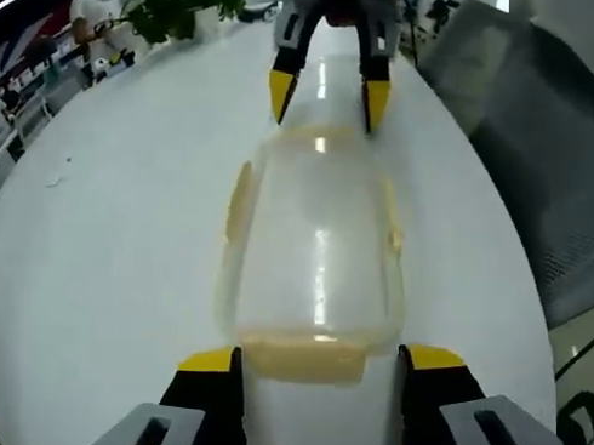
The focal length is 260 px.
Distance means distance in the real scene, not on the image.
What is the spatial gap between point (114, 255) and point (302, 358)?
180 mm

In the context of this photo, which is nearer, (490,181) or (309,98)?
(490,181)

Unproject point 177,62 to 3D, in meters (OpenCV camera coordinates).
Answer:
(-0.317, -0.409, 0.516)

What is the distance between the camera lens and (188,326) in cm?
14.6

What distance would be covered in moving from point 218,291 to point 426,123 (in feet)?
0.888

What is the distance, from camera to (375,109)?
201 mm

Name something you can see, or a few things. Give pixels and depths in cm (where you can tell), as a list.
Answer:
- white table (109, 240): 19.4 cm
- mesh chair (558, 180)
- clear container (313, 258)

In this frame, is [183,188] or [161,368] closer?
[161,368]

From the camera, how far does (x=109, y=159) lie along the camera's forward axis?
0.911ft

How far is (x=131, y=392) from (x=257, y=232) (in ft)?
0.497

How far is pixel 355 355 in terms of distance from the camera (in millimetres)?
128

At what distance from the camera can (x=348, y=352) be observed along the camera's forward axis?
0.129 metres

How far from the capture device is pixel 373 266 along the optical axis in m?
0.159

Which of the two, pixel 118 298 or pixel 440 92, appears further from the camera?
pixel 440 92

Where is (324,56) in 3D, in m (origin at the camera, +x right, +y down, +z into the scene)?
(0.043, -0.305, 0.399)

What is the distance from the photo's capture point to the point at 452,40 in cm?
28.3

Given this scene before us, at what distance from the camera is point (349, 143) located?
23.3 cm

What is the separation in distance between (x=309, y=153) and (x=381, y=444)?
22.9 cm
